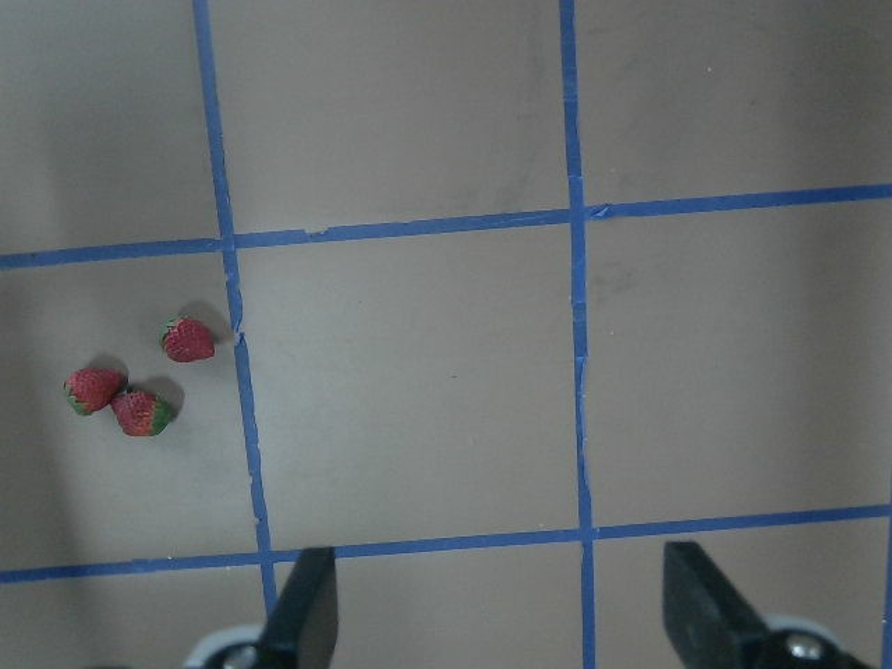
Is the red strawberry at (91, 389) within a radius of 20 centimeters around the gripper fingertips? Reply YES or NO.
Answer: NO.
